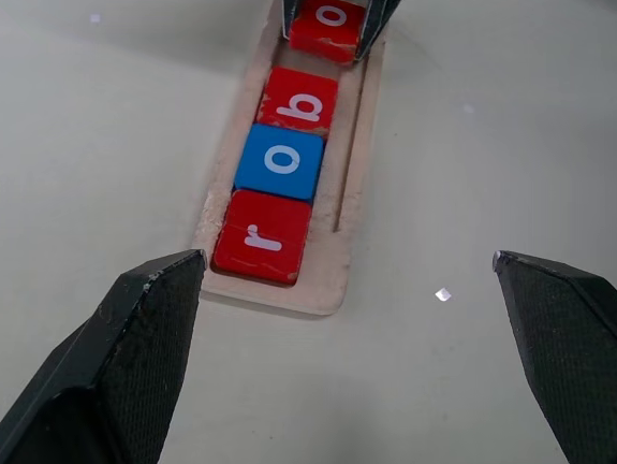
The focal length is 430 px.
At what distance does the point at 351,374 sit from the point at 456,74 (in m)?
0.152

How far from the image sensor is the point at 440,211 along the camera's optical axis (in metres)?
0.173

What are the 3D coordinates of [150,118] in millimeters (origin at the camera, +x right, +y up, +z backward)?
(-67, 48, -179)

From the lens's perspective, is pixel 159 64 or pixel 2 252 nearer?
pixel 2 252

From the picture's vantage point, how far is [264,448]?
13.2 centimetres

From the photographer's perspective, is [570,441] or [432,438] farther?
[432,438]

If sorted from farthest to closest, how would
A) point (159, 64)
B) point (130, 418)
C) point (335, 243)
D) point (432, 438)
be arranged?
point (159, 64) → point (335, 243) → point (432, 438) → point (130, 418)

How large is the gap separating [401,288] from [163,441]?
10.4 cm

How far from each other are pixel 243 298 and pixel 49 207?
8.2cm

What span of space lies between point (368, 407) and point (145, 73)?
0.546ft

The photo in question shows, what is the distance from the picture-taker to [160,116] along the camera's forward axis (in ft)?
0.590

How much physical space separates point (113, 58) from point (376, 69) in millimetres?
120

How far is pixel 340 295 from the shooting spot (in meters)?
0.151

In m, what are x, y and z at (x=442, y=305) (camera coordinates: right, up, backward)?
(0.050, -0.028, -0.156)

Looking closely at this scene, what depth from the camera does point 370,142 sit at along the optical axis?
0.184m

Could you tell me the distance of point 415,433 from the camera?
137 mm

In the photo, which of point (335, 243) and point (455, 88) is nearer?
point (335, 243)

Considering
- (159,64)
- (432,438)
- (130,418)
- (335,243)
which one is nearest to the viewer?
(130,418)

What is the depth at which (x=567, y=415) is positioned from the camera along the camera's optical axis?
0.074 m

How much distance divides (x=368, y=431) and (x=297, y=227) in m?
0.073

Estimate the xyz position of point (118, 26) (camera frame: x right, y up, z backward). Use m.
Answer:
(-0.088, 0.096, -0.195)

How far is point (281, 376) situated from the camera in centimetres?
14.1

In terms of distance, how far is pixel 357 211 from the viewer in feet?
0.544
